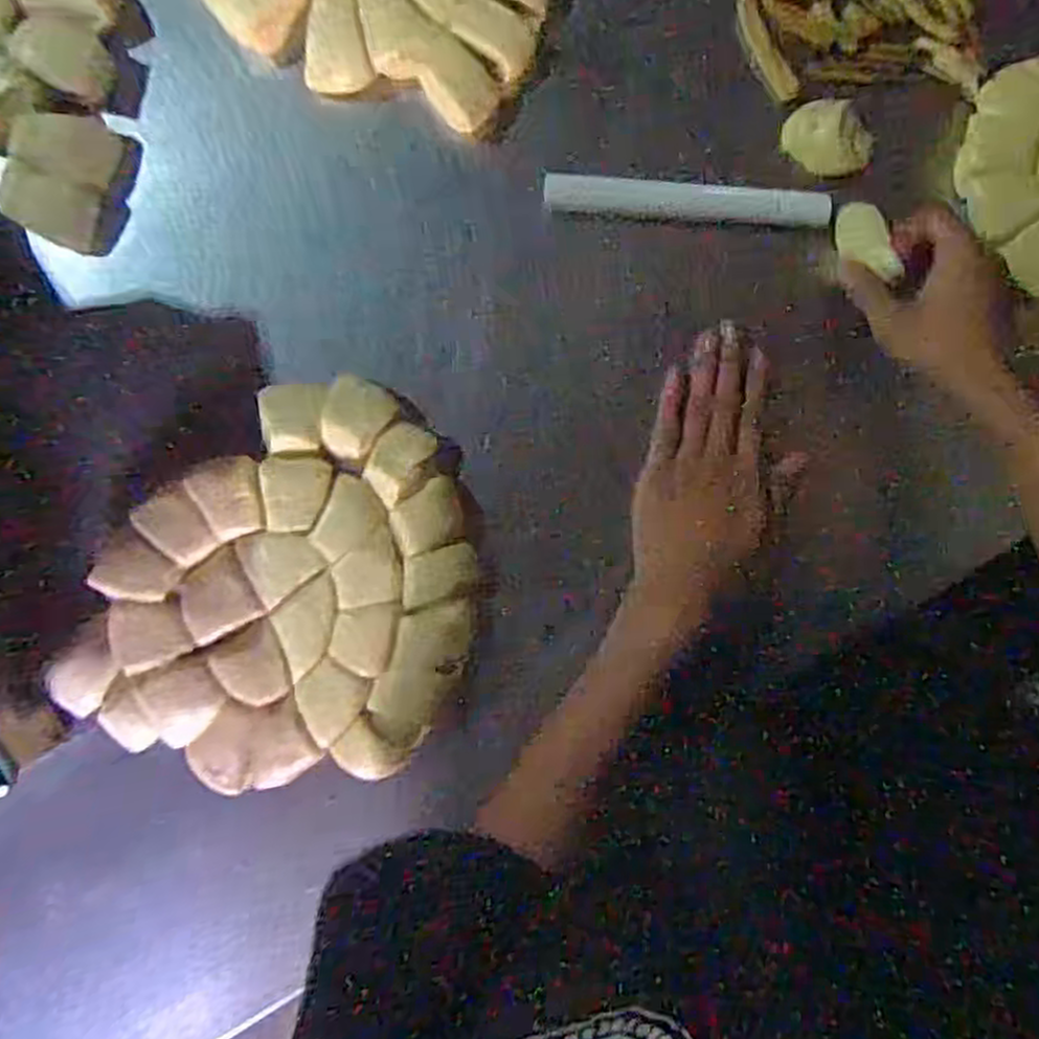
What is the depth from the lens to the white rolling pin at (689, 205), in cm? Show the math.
Edges: (543, 192), (834, 212)
Physical span across the view: about 19.2 cm
Span in the image = sqrt((834 - 543)^2 + (212 - 192)^2) = 292 px
Focal length: about 800 px
Depth = focal length * physical span / span in the image = 800 * 19.2 / 292 = 52.6 cm
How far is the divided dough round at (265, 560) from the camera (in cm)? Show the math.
Edges: (54, 662), (471, 660)
Physical span across the view: about 25.7 cm
Span in the image = sqrt((471 - 54)^2 + (662 - 660)^2) = 417 px
Depth = focal length * physical span / span in the image = 800 * 25.7 / 417 = 49.3 cm
